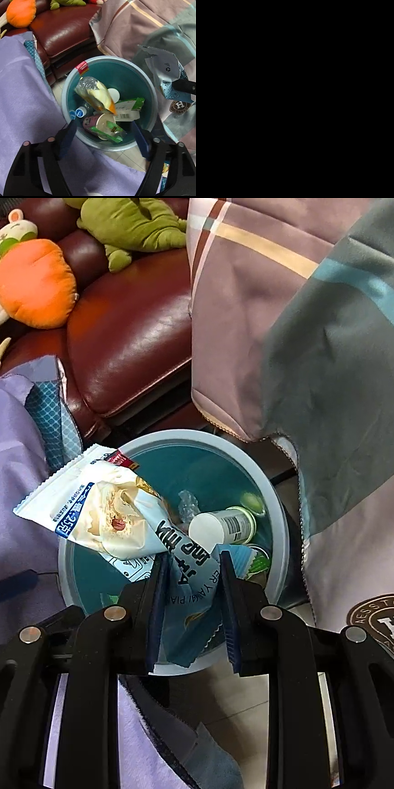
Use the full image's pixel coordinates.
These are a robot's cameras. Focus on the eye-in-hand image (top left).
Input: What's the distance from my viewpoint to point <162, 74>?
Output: Close to 103 millimetres.
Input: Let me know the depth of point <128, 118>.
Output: That's 229 millimetres.
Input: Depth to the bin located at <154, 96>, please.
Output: The depth is 210 millimetres.
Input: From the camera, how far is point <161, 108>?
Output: About 232 millimetres.
